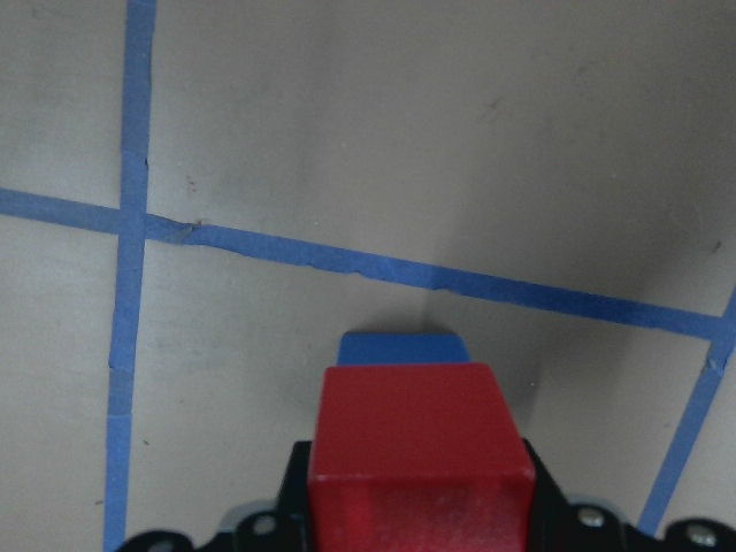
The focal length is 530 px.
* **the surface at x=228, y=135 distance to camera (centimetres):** 19
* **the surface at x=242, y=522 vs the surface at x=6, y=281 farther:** surface at x=6, y=281
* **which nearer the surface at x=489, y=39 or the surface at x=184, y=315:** surface at x=489, y=39
